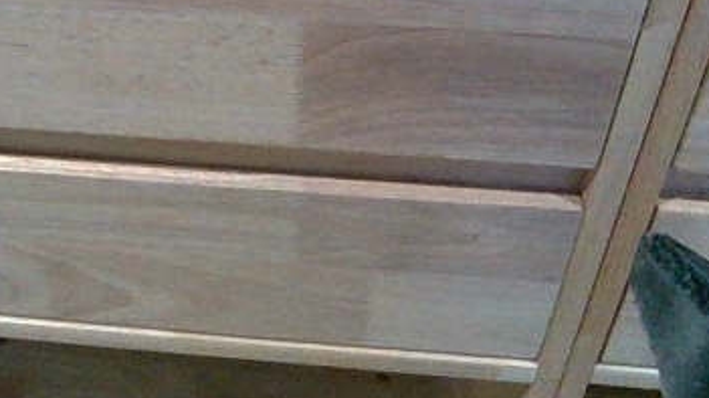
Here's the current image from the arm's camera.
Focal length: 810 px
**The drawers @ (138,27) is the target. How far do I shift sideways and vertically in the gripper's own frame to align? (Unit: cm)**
left by 6.0 cm and down by 11.4 cm

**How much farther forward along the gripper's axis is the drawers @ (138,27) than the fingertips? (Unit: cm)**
30.2 cm

